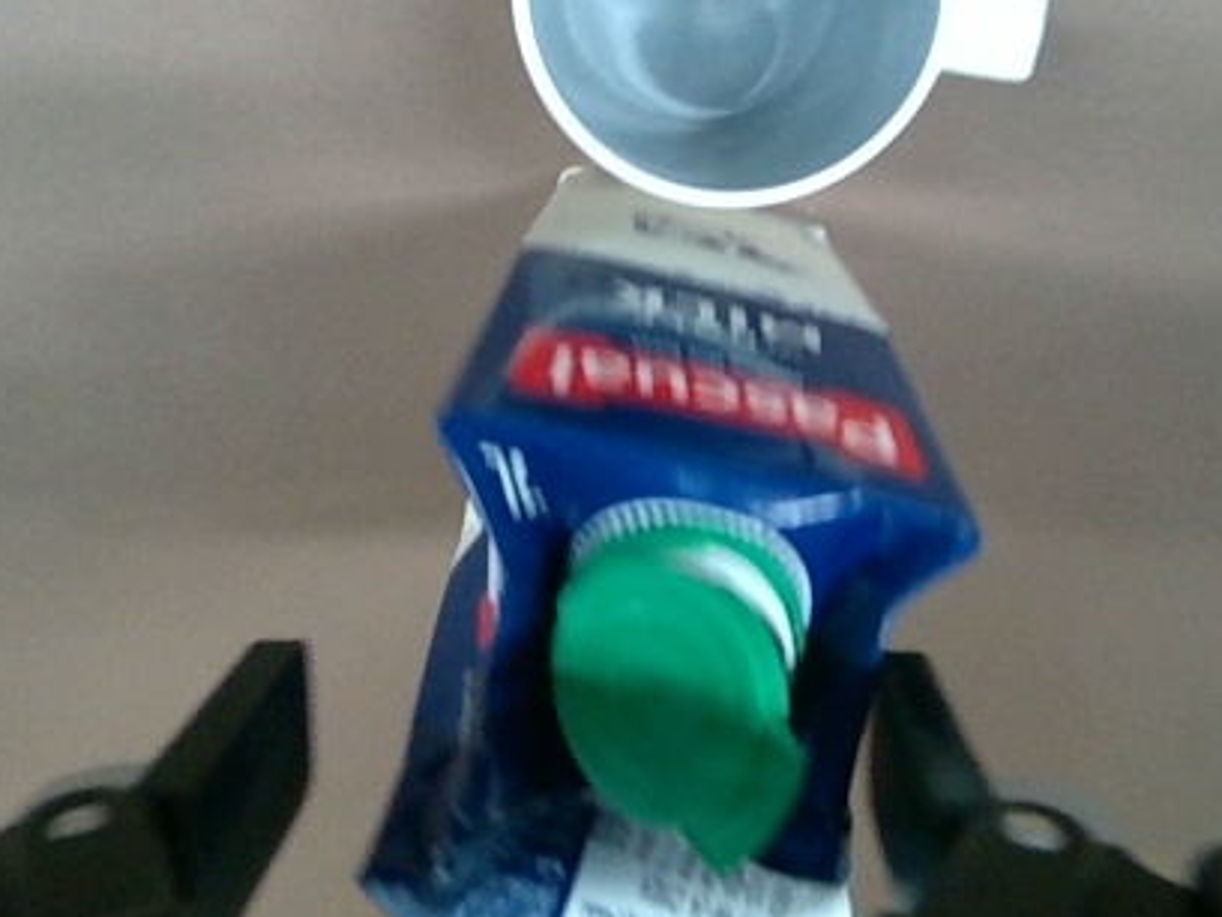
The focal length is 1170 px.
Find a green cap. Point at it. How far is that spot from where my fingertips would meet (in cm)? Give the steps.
Where the fingertips would meet: at (589, 730), depth ~ 16.4 cm
Green cap: at (684, 600), depth ~ 12.7 cm
Forward = object depth - fingertip depth = 12.7 - 16.4 = -3.7 cm
Right of the fingertips ~ 1.3 cm
Down from the fingertips ~ -2.8 cm
Total distance = sqrt(forward**2 + right**2 + down**2) = sqrt((-3.7)**2 + 1.3**2 + (-2.8)**2) = 4.8 cm
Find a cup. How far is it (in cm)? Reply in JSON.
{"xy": [744, 1], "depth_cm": 30.5}
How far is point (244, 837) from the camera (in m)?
0.131
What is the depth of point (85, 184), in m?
0.316
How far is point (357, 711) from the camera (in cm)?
36.3
